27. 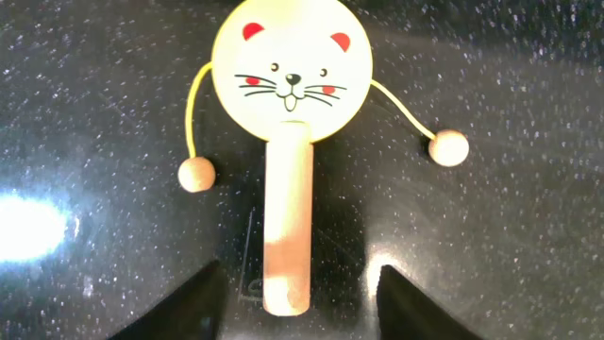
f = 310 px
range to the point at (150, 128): 0.105 metres
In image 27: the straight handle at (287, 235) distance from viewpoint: 0.085 metres
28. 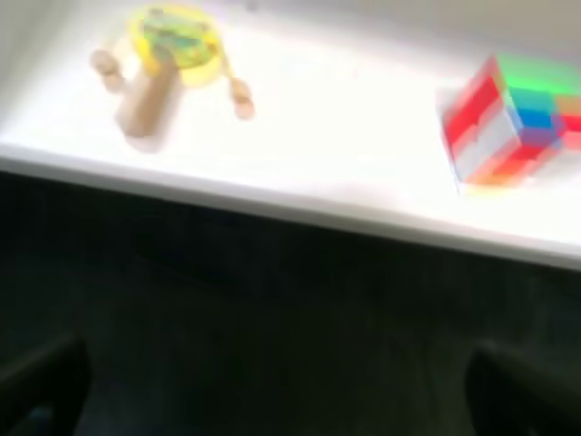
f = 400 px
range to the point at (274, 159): 0.218 metres
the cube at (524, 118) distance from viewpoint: 0.200 metres
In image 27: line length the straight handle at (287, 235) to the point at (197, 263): 0.042 metres
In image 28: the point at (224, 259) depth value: 0.280 metres
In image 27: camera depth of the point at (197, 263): 0.108 metres
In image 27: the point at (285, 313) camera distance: 0.089 metres
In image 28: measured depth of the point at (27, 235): 0.256 metres
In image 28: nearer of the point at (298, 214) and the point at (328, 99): the point at (298, 214)
